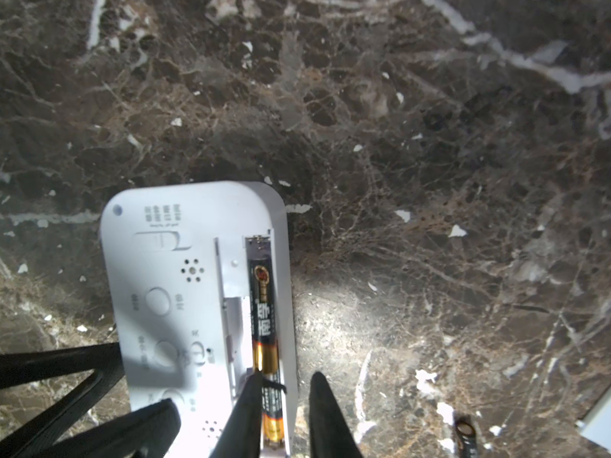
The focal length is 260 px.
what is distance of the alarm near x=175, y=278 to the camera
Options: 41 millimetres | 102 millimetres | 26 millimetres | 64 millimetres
102 millimetres
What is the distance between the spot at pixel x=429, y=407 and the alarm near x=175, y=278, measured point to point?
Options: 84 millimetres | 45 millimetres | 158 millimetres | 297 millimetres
158 millimetres
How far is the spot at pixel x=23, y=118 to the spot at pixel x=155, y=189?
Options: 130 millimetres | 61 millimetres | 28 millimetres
130 millimetres
